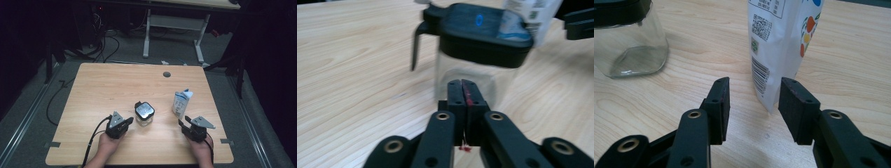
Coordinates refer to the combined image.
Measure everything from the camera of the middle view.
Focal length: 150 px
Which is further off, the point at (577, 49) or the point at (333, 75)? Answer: the point at (577, 49)
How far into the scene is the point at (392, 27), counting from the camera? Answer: 287mm
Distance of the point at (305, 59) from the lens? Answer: 201mm
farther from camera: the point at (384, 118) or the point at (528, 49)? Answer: the point at (384, 118)
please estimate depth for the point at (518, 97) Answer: 188mm
